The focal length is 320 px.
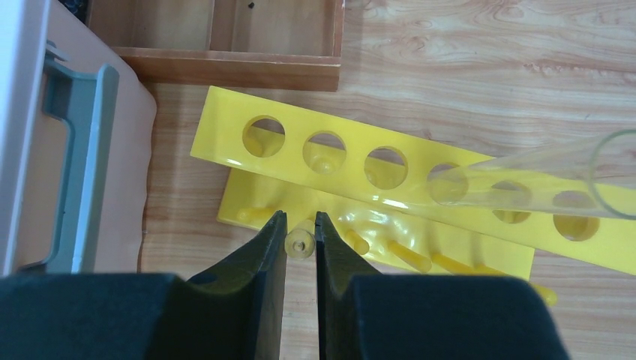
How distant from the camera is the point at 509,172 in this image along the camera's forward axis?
113 mm

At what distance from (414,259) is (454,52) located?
0.169 m

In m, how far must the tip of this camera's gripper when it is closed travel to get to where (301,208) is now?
0.089

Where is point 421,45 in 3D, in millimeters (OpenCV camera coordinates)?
(87, -108, 260)

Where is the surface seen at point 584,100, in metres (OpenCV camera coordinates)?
(0.214, -0.062, 0.253)

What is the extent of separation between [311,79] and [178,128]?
0.374ft

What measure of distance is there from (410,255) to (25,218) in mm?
208

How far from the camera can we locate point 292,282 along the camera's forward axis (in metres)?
0.245

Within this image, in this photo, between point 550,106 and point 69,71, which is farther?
point 550,106

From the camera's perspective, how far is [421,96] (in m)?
0.257

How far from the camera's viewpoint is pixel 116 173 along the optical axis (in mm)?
200

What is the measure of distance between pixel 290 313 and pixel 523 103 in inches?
9.68

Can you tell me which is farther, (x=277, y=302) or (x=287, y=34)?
(x=287, y=34)

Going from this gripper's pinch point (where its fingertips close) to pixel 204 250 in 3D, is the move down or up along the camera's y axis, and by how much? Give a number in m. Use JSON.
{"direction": "down", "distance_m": 0.036}

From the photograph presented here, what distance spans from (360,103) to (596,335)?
24.7 cm

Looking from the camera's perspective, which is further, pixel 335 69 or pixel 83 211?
pixel 335 69

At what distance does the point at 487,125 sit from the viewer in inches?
9.97

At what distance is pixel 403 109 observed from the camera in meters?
0.256

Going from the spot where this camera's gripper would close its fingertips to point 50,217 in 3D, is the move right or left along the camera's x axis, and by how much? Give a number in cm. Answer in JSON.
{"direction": "left", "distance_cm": 10.3}

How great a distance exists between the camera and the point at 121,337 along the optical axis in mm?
30

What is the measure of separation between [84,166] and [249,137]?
0.075 metres

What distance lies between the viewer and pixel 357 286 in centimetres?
3.3

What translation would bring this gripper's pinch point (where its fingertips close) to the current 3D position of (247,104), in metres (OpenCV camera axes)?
(-0.029, -0.057, 0.016)

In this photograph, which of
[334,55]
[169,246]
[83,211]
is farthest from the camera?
[169,246]

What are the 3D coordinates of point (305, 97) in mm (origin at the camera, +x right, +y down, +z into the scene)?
(-7, -64, 259)

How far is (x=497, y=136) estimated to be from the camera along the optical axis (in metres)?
0.252

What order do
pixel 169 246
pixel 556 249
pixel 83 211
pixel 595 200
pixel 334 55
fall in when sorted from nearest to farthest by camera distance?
1. pixel 595 200
2. pixel 83 211
3. pixel 556 249
4. pixel 334 55
5. pixel 169 246
